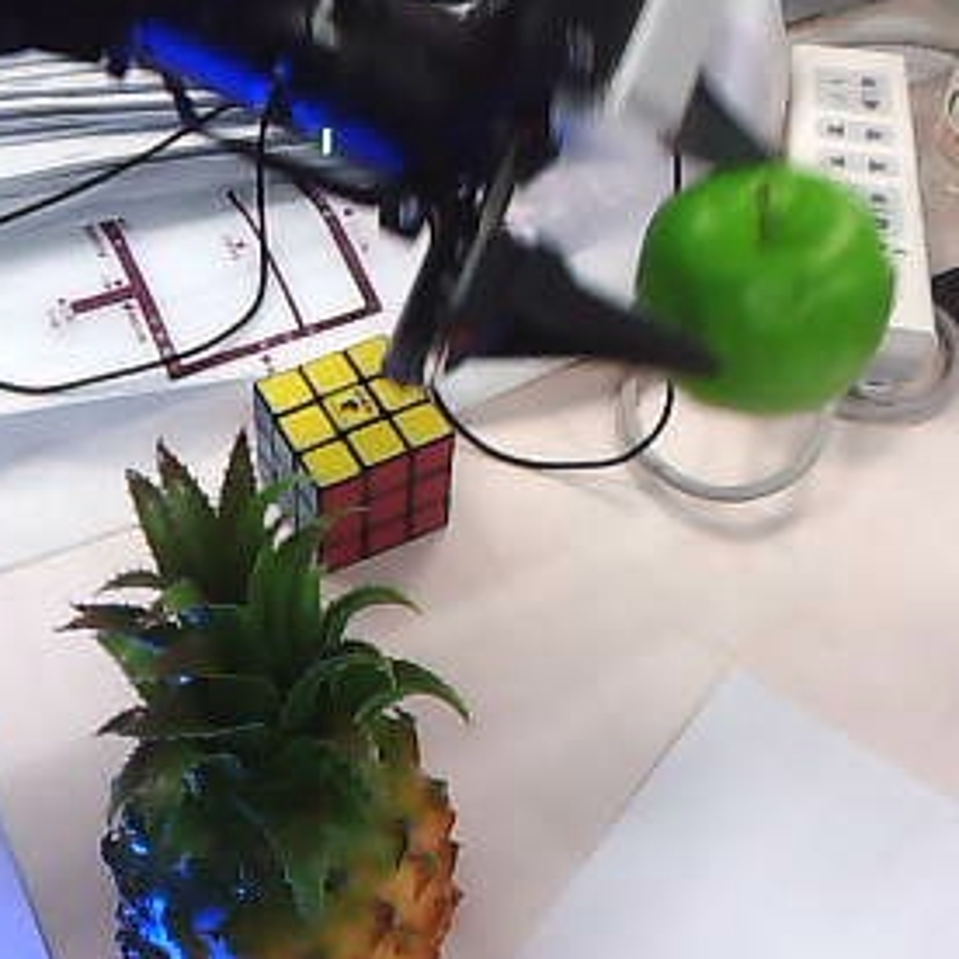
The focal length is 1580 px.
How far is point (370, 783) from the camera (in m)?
0.398
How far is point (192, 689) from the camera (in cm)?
37.5
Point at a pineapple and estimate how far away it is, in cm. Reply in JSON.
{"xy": [283, 853], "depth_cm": 36.6}
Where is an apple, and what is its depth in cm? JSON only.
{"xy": [769, 262], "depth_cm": 47.7}
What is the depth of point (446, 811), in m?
0.451
